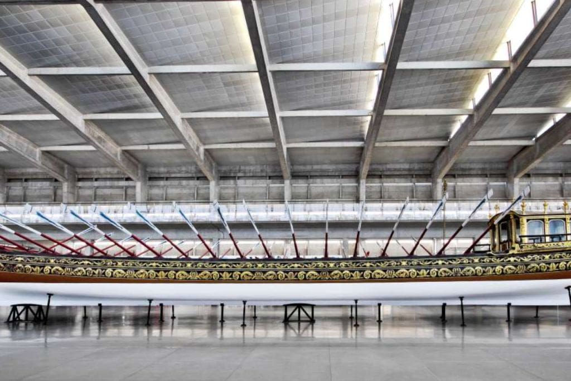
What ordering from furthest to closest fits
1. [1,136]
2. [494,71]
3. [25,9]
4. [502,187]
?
1. [502,187]
2. [1,136]
3. [494,71]
4. [25,9]

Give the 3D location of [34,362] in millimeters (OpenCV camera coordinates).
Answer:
(-3212, 2203, 5652)

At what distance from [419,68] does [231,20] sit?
7627 millimetres

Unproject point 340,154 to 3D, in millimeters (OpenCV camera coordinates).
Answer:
(3556, -2323, 28328)

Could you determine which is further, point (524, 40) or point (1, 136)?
point (1, 136)

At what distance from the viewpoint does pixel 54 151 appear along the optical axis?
2720 cm

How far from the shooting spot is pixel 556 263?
8.70 m

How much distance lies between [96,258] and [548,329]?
9.96 meters

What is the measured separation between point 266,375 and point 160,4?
1366cm

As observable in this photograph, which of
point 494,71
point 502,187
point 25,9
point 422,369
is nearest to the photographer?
point 422,369

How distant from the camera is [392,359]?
5.92 meters

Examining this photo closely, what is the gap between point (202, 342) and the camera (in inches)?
297

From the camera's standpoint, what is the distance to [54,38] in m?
16.5

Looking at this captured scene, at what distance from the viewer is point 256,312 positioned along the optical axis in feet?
49.7

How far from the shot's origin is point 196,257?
32.1 ft

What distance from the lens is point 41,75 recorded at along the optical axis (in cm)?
1806

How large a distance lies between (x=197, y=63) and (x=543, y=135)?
19.5 meters

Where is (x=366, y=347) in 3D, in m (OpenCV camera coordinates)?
(1.28, 2.48, 6.99)

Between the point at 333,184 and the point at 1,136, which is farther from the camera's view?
the point at 333,184

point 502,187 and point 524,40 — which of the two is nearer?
point 524,40

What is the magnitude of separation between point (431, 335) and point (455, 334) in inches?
20.5

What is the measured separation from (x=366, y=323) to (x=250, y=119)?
14.9 metres

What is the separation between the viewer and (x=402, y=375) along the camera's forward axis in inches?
195
